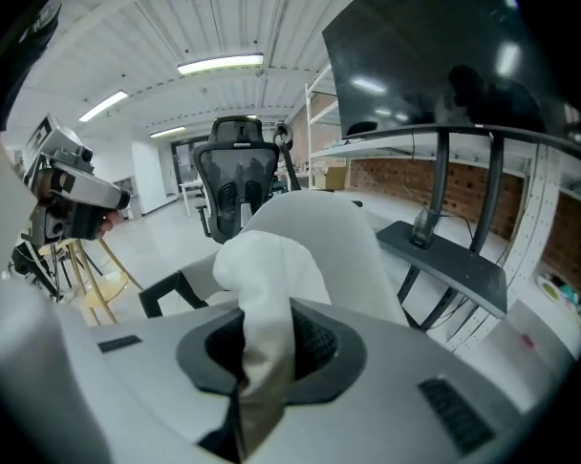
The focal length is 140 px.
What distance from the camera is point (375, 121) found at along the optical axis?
1.564 feet

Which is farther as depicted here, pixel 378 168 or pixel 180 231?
pixel 180 231

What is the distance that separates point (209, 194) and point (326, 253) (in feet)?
2.720

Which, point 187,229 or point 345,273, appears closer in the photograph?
point 345,273

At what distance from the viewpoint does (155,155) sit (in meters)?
3.327

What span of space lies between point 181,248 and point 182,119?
13.633 ft

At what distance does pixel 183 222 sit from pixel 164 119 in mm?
3379

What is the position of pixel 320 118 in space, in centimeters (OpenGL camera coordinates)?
(36.0, 126.2, -135.8)

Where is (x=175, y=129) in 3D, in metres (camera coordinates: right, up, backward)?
(-3.202, 2.933, -2.798)

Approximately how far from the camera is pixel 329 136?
7.530ft

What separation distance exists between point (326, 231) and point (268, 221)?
13.9cm

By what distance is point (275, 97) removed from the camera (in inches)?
116.11

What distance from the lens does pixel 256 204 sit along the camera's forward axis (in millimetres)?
1031

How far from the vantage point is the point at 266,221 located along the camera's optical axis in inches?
13.51

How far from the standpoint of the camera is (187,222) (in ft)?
8.029

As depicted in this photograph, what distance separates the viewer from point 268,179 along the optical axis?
0.946m

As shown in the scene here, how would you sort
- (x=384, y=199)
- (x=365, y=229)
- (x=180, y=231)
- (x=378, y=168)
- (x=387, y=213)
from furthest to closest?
(x=180, y=231)
(x=378, y=168)
(x=384, y=199)
(x=387, y=213)
(x=365, y=229)

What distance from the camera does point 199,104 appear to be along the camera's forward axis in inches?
97.82

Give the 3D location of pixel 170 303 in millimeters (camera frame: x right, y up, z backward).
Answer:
(-932, -574, -852)

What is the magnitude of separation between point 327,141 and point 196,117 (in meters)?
3.849

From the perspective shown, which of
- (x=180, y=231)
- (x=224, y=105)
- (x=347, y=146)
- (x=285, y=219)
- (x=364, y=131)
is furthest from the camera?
(x=224, y=105)

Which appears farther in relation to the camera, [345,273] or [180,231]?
[180,231]

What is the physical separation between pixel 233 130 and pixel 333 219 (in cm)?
75.4
